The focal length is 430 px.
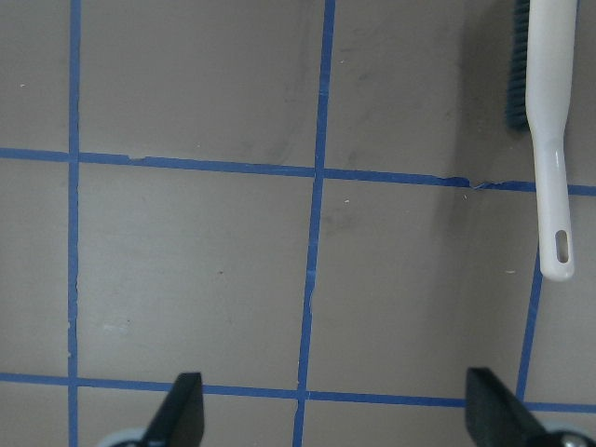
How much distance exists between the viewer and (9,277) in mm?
447

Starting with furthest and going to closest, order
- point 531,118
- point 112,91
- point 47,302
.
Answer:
point 47,302 → point 112,91 → point 531,118

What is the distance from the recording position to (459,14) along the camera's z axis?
417mm

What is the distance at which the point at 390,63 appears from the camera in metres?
0.42

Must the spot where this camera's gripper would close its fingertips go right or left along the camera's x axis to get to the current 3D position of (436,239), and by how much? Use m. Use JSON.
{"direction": "right", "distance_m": 0.127}

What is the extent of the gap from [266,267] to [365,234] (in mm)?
108

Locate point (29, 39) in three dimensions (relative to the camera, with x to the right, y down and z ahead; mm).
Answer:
(-266, -176, 415)

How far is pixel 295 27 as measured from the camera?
0.42m

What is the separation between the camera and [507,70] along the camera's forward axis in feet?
1.39

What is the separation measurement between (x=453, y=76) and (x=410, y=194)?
0.402 ft

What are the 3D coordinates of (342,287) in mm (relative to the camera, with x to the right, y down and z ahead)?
(41, 70, 453)

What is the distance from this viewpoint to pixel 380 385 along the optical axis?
46.8cm

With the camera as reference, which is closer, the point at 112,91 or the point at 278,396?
the point at 112,91

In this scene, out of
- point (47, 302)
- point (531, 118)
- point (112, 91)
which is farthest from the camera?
point (47, 302)

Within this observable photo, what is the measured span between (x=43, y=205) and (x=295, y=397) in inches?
13.05

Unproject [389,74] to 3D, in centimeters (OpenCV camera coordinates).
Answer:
(8.5, -14.5, 42.4)

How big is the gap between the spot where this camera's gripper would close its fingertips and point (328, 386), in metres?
0.33

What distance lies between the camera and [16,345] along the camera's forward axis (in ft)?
1.50

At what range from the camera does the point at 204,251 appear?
446 millimetres

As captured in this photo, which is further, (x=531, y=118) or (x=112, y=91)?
(x=112, y=91)

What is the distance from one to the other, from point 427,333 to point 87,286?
0.36m

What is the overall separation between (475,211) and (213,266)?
0.28 m

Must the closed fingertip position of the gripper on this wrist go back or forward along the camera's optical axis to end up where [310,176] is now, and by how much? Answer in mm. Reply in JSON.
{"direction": "forward", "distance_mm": 277}

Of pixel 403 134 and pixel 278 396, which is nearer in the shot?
pixel 403 134

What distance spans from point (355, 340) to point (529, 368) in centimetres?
19.3

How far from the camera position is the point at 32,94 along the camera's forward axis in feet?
1.38

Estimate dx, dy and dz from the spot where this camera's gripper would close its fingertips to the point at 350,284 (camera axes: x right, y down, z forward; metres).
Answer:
(0.039, 0.007, 0.293)
